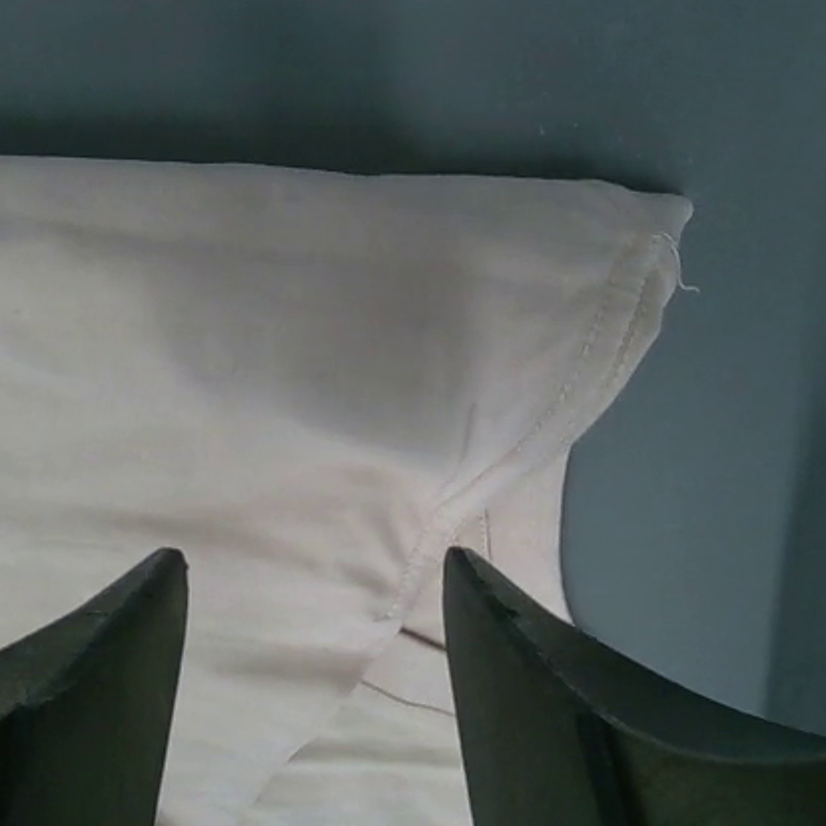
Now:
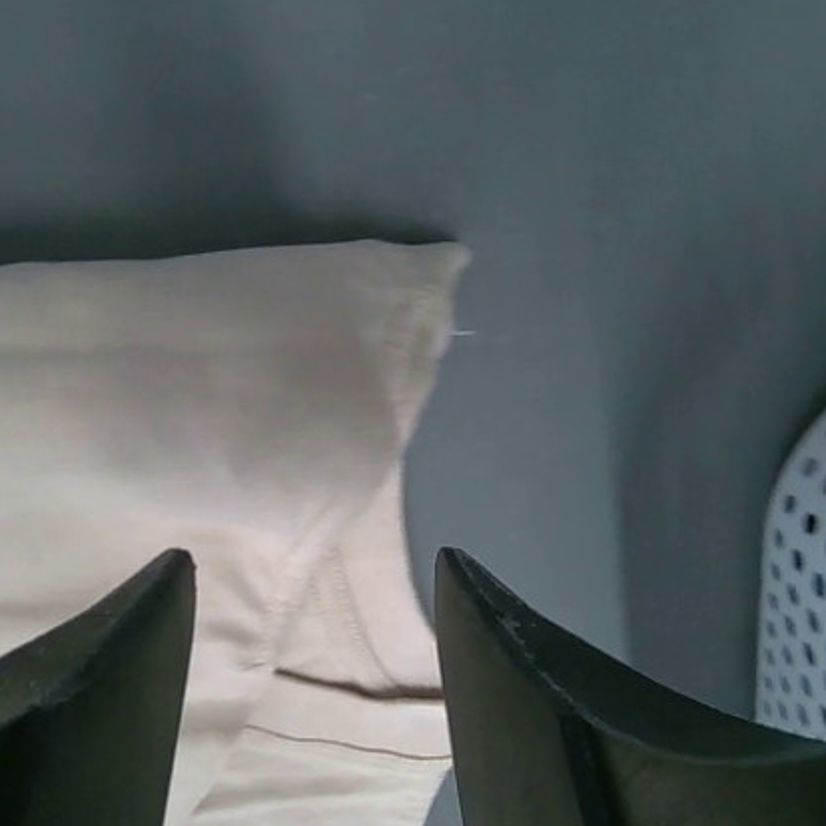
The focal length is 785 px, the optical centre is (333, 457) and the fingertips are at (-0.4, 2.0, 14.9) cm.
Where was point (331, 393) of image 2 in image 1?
[531, 336]
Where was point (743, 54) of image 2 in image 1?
out of view
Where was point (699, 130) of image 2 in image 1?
out of view
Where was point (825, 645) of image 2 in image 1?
out of view
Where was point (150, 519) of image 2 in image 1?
[308, 447]
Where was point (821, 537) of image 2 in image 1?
out of view
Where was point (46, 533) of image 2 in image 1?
[203, 445]
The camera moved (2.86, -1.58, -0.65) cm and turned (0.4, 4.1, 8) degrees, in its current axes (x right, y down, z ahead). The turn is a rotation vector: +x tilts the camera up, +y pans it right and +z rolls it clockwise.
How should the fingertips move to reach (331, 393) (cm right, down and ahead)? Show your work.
Match in image 1: (531, 336)
Lens distortion: small
Corrected for the turn = (531, 336) rotated by (-0.4, -4.1, -8) degrees = (454, 321)
Parallax in x = 454 - 331 = 123 px
Pixels from centre = 454 - 333 = 121 px
Depth = (focal length * move right - pixels from centre * move ahead) / parallax = (785 * 2.86 - 121 * (-0.65)) / 123 = (2245.1 - (-78.65)) / 123 = 2323.75 / 123 = 18.9 cm
Right of the camera = (x - centre x) * depth / focal length = (331 - 333) * 18.9 / 785 = 0.0 cm
Down from the camera = (y - centre y) * depth / focal length = (393 - 457) * 18.9 / 785 = -1.5 cm
From the fingertips = (right, down, depth) - fingertips = (0.0, -1.5, 18.9) - (-0.4, 2.0, 14.9) = (0.4, -3.5, 4.0) cm
Between the fingers? no
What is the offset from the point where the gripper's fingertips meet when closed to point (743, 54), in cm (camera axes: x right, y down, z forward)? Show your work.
Match in image 1: out of view, so can't triangulate
Estimated depth: about 17.1 cm
Right of the camera: about 9.1 cm
Down from the camera: about -8.9 cm
From the fingertips = (right, down, depth) - fingertips = (9.1, -8.9, 17.1) - (-0.4, 2.0, 14.9) = (9.5, -10.9, 2.2) cm
Between the fingers? no
